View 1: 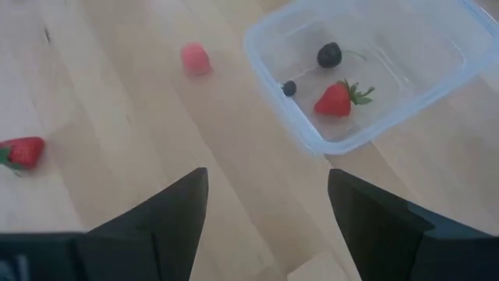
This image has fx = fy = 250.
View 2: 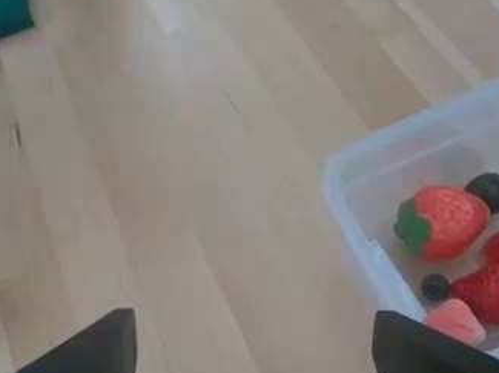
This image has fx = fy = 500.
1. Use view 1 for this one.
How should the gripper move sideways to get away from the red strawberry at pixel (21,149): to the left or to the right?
right
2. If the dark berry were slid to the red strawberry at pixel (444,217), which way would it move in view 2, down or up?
up
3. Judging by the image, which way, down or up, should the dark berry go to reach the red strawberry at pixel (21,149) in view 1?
down
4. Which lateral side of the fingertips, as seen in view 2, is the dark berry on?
right
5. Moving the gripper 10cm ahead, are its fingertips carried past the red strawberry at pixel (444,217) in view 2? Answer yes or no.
no
